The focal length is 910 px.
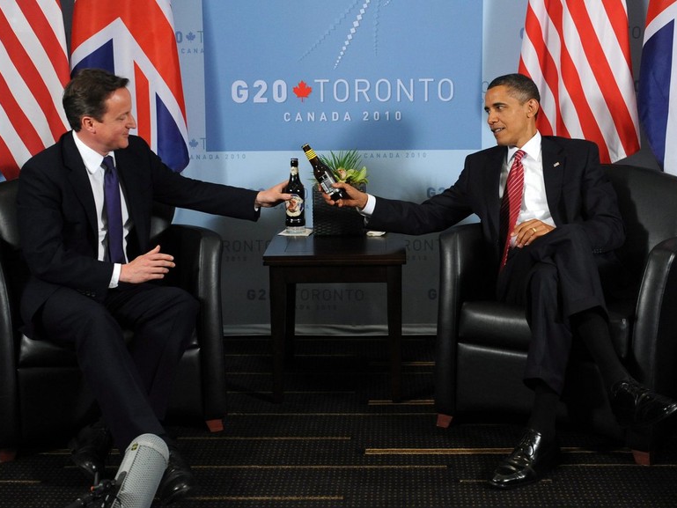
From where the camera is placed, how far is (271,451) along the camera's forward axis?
302 centimetres

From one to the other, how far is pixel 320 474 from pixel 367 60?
6.89 feet

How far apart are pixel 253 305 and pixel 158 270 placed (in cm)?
154

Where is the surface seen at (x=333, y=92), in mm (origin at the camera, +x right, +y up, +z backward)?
(-25, 752, -4246)

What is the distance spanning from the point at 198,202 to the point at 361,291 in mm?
1266

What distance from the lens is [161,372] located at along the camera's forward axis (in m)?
2.86

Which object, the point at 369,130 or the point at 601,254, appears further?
the point at 369,130

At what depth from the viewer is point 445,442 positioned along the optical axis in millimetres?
3074

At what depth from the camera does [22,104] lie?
3.92m

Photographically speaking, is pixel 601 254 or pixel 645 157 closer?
pixel 601 254

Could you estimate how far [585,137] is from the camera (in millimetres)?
3934

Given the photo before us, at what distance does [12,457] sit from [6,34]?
1887 millimetres

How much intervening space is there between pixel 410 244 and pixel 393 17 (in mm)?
1067

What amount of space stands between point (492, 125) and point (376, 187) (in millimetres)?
1046

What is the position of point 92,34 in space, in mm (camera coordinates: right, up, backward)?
(-1066, 951, -3943)

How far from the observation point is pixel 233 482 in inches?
109

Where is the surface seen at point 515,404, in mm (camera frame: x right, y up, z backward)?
(597, -508, -3071)

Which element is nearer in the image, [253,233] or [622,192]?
[622,192]

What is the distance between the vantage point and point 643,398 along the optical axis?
268 centimetres

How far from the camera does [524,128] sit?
3346 millimetres

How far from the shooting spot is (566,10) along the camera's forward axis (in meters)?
3.92
